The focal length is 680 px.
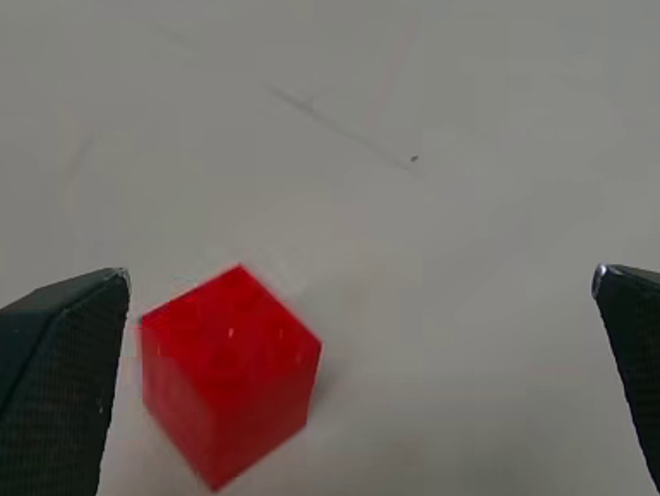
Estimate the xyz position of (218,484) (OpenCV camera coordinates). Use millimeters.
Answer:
(-25, 53, 154)

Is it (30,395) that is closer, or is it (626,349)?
(30,395)

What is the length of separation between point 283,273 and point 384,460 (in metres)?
0.066

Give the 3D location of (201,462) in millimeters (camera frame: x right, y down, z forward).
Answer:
(-28, 48, 152)

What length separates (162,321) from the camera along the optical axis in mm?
144

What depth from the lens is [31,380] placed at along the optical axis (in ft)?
0.217

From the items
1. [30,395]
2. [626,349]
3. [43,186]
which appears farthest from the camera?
[43,186]

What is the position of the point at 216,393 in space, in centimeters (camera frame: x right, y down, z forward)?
(-2.2, 2.9, 13.5)

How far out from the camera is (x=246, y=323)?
146mm

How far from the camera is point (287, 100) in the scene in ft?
0.918

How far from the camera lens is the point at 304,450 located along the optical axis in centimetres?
16.3

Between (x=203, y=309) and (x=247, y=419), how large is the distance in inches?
0.99

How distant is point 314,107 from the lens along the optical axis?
0.278 metres

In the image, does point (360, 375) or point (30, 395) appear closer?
point (30, 395)

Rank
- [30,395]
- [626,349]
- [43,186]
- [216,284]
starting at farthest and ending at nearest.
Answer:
[43,186], [216,284], [626,349], [30,395]

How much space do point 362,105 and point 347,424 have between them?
153mm

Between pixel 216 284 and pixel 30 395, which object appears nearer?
pixel 30 395

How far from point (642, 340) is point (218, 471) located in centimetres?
9.6

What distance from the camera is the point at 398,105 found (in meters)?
0.285

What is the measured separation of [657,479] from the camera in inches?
3.45

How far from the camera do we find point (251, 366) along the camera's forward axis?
5.51 inches

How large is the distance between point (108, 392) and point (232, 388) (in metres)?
0.048
